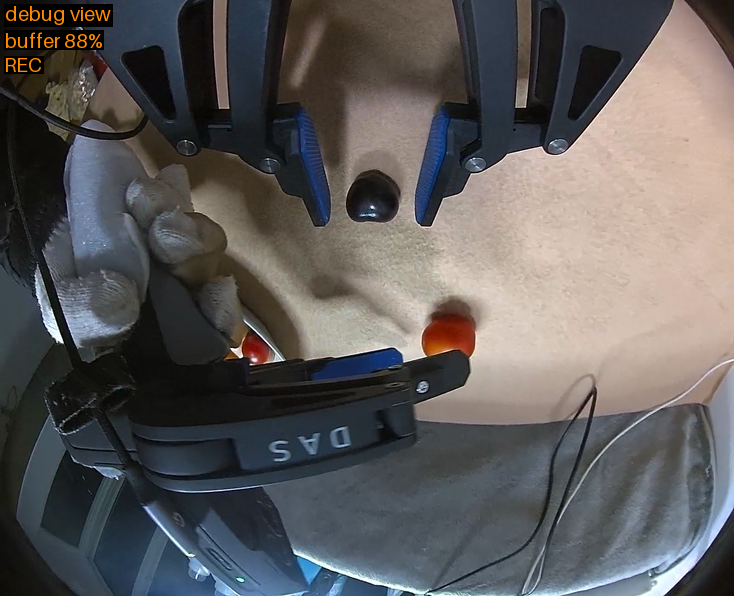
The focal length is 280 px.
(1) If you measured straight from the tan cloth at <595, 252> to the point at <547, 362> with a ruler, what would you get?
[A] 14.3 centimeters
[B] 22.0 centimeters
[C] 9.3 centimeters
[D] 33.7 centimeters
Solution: C
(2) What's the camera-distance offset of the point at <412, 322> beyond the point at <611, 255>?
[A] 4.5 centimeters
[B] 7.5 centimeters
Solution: B
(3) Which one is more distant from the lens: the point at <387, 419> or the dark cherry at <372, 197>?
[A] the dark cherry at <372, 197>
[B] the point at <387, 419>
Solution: A
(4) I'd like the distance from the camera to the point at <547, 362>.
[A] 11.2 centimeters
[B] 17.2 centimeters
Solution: B
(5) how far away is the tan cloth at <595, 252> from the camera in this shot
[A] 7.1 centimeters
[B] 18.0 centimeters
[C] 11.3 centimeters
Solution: C
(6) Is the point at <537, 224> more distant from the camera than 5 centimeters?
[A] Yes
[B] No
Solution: A
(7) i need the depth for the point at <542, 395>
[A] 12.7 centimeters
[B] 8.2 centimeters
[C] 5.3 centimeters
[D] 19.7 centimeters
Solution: D
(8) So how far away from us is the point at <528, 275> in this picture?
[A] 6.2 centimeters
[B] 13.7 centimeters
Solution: B
